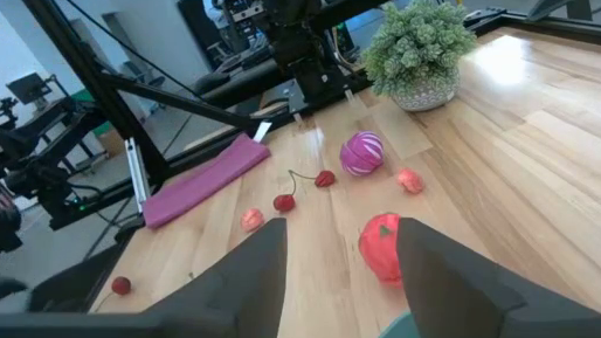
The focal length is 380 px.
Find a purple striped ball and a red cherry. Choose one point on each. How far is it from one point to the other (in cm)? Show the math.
Purple striped ball: at (359, 150), depth ≈ 44.5 cm
Red cherry: at (121, 283), depth ≈ 46.1 cm
Gap across the image ≈ 33.1 cm
Depth gap = 46.1 - 44.5 = 1.6 cm
Straight-line distance = √(gap across the image² + depth gap²) = √(33.1² + 1.6²) = 33.1 cm
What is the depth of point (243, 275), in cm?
7.0
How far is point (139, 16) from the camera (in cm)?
473.1
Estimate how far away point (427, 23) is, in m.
0.463
